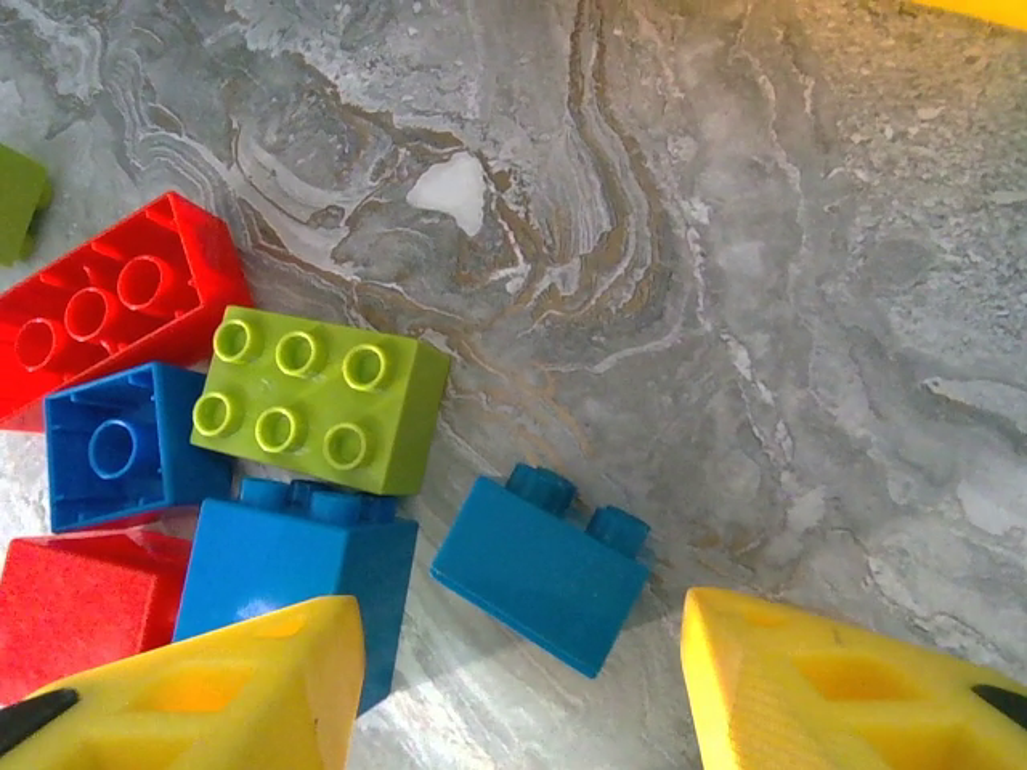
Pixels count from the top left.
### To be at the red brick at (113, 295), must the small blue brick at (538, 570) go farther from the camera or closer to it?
Farther

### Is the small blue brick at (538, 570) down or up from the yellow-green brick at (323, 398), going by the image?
Down

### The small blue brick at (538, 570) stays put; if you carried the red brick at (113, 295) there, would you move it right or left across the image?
Right

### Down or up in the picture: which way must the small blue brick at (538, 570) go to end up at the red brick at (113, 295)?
Up

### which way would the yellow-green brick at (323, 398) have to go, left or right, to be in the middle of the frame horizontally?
Right

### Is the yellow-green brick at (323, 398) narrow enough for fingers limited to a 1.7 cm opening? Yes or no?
No

